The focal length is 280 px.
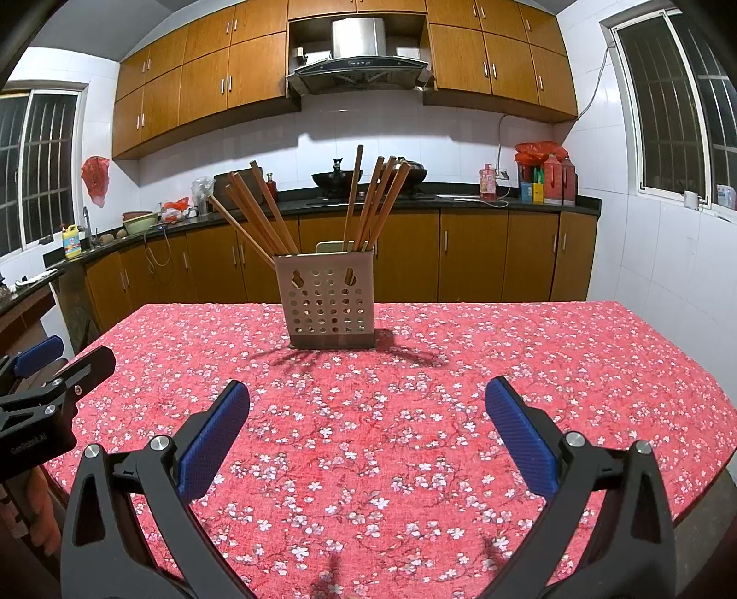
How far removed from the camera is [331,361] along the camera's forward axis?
1.247 feet

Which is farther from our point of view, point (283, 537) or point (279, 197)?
point (279, 197)

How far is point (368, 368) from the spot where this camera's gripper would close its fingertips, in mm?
242

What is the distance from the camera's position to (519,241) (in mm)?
1478

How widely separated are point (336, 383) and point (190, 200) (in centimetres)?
231.0

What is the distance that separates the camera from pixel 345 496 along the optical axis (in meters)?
0.193

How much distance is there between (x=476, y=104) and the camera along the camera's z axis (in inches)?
61.66

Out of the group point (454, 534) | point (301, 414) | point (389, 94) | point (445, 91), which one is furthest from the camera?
point (389, 94)

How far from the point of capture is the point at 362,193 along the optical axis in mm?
1566

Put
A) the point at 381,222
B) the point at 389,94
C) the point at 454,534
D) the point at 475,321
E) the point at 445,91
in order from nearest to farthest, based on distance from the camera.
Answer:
the point at 454,534 → the point at 381,222 → the point at 475,321 → the point at 445,91 → the point at 389,94

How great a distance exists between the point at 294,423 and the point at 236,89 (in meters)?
1.953

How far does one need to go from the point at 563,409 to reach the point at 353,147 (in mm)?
1993

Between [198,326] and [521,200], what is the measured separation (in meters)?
1.894

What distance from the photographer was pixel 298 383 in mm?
336

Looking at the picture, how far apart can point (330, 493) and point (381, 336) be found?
27.2 centimetres

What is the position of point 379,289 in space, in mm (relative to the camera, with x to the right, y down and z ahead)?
(66, -58, 1603)

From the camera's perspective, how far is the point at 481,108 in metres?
1.642

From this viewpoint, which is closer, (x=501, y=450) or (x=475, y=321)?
(x=501, y=450)

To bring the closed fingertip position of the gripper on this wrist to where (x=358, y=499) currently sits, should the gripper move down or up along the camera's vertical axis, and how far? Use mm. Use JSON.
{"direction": "down", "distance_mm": 126}

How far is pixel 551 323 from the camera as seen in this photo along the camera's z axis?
0.446 meters

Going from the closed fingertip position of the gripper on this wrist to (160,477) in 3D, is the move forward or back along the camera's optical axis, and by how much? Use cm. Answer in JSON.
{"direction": "back", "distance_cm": 8.1}

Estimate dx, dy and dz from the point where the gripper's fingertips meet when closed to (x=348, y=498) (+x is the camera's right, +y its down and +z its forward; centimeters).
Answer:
(-1.7, 12.6, 6.1)

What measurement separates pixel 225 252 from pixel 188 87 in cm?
128.6

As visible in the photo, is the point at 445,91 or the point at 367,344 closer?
the point at 367,344

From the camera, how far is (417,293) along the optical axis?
1610mm

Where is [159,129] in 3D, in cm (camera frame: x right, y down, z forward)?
(-151.1, -123.3, 136.1)

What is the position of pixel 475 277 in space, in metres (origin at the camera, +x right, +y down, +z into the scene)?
(0.625, -0.126, 1.572)
